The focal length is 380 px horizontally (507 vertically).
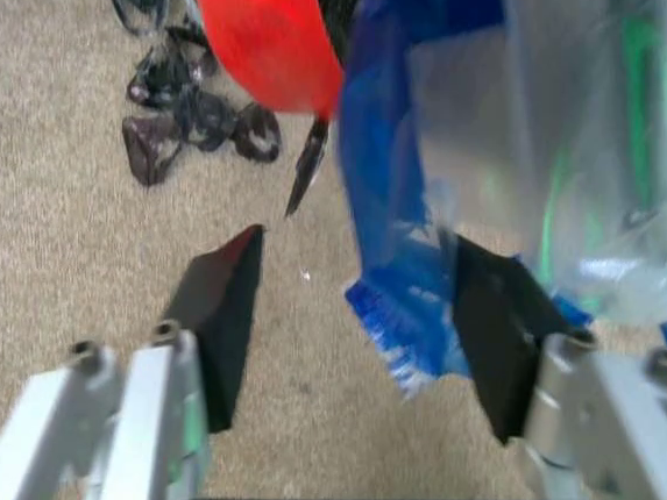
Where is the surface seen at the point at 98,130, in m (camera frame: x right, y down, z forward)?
(-0.239, -0.091, 0.368)

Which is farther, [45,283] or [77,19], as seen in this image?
[77,19]

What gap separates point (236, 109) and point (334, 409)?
272 millimetres

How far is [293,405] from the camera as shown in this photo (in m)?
0.363

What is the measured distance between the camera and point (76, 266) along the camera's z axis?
1.072 feet

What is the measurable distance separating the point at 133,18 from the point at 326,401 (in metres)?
0.382

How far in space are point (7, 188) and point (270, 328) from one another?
0.851 feet

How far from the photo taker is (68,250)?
1.076 ft

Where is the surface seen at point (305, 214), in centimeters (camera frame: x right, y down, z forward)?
(-3.2, -3.1, 43.0)

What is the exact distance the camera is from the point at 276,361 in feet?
1.213

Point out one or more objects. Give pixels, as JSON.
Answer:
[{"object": "bag", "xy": [396, 204]}]

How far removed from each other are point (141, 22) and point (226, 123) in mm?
131

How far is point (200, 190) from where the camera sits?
1.284ft

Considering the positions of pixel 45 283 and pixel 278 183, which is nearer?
pixel 45 283

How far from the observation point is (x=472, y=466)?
41.2cm

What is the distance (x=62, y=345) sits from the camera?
304 millimetres

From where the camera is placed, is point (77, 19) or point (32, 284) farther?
point (77, 19)

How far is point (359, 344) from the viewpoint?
407mm
